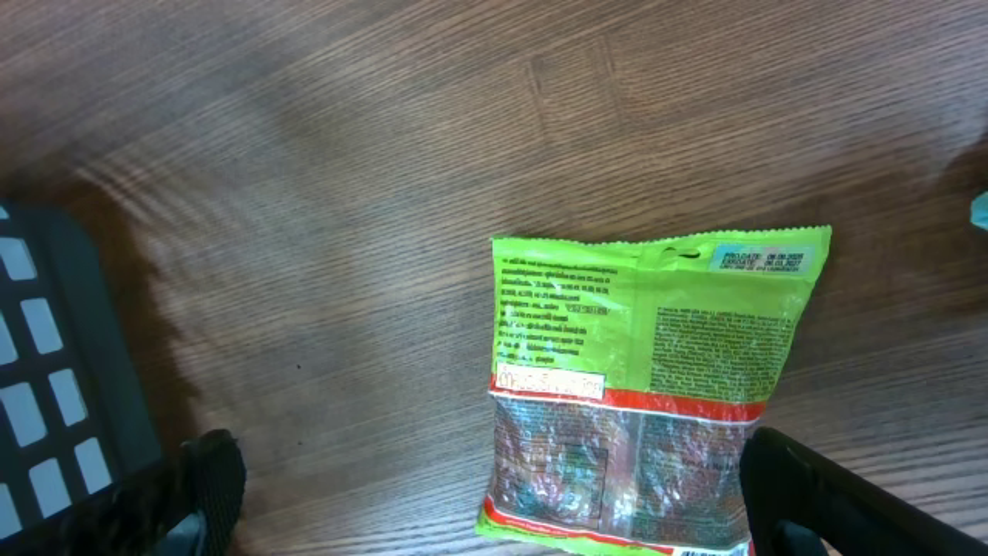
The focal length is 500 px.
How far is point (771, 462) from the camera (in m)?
0.09
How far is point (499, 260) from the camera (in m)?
0.23
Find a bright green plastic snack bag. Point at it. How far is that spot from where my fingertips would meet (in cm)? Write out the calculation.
Where the fingertips would meet: pixel (490, 456), depth ≈ 9.5 cm
Bright green plastic snack bag: pixel (646, 326), depth ≈ 22.1 cm
Ahead = object depth − fingertip depth = 22.1 − 9.5 = 12.6 cm
Right of the fingertips ≈ 6.7 cm
Down from the fingertips ≈ -1.3 cm
Total distance = √(ahead² + right² + down²) = √(12.6² + 6.7² + (-1.3)²) = 14.3 cm
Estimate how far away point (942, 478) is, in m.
0.24
